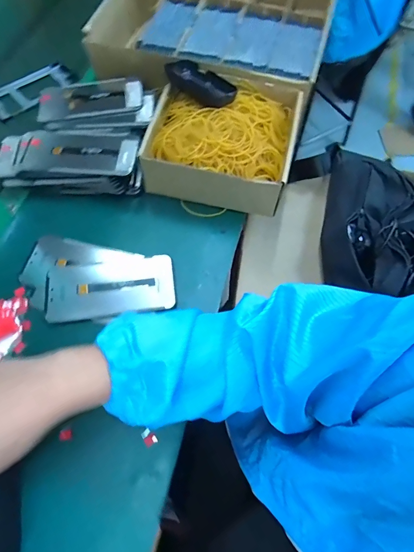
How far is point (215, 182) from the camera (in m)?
0.451
